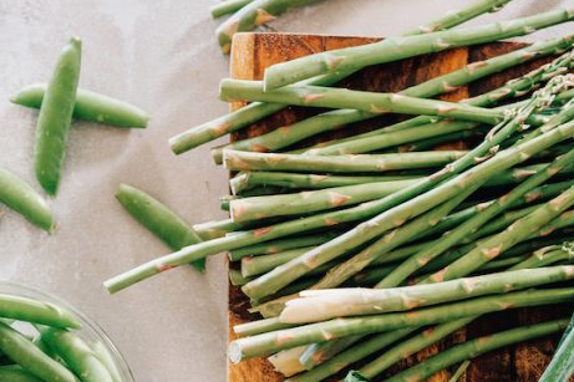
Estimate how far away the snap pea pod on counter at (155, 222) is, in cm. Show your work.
Edge pixels: (118, 187), (205, 261)
Actual size ~ 5.1 cm
Apparent size = sqrt((205 - 118)**2 + (261 - 187)**2) = 114 px
Focal length ~ 1950 px
Depth = focal length * actual size / apparent size = 1950 * 5.1 / 114 = 87.2 cm
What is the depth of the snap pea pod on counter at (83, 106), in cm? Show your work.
Edge pixels: (11, 96), (149, 124)
Actual size ~ 6.3 cm
Apparent size = sqrt((149 - 11)**2 + (124 - 96)**2) = 141 px
Depth = focal length * actual size / apparent size = 1950 * 6.3 / 141 = 87.1 cm
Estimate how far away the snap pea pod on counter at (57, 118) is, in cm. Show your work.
Edge pixels: (73, 39), (44, 194)
Actual size ~ 7.0 cm
Apparent size = sqrt((73 - 44)**2 + (194 - 39)**2) = 158 px
Depth = focal length * actual size / apparent size = 1950 * 7.0 / 158 = 86.4 cm
